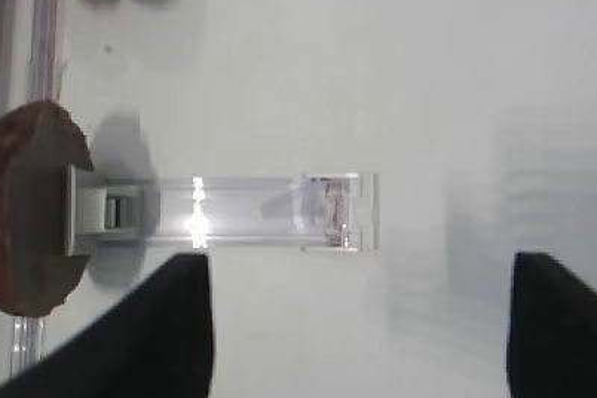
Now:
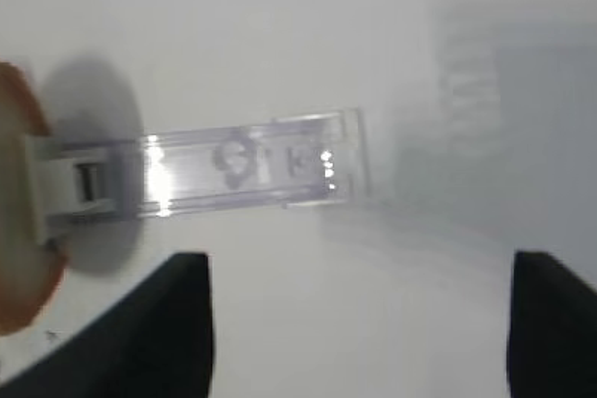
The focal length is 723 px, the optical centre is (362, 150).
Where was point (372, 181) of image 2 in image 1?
out of view
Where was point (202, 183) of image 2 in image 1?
out of view
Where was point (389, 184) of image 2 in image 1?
out of view
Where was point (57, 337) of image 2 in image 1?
[115, 50]
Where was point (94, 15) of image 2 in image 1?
out of view
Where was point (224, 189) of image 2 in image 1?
out of view
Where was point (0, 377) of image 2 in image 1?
[65, 78]
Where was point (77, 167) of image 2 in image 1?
out of view
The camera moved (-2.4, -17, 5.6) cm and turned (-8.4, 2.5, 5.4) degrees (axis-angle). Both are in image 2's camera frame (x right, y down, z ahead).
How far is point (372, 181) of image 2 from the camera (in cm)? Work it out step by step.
Same point in image 1: out of view, so can't triangulate
Depth by eye ≈ 30.4 cm
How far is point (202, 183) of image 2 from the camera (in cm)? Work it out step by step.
Same point in image 1: out of view, so can't triangulate
Depth by eye ≈ 30.2 cm
